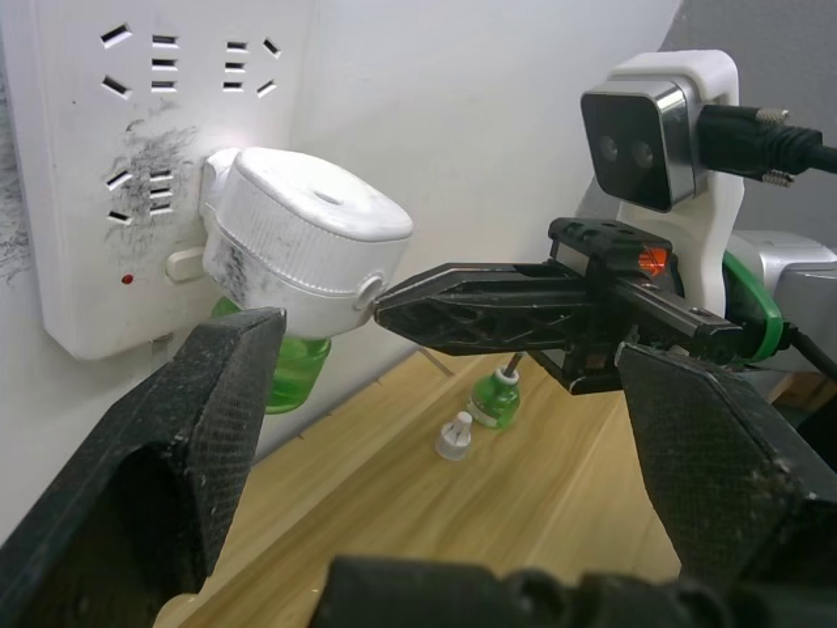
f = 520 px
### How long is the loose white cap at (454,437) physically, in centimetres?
Roughly 4.1 centimetres at its longest.

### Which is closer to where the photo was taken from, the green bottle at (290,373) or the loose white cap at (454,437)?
The green bottle is closer to the camera.

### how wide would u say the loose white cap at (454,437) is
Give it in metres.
That'd be about 0.025 metres.

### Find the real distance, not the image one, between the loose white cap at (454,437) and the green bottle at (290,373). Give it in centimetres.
Around 26.2 centimetres.

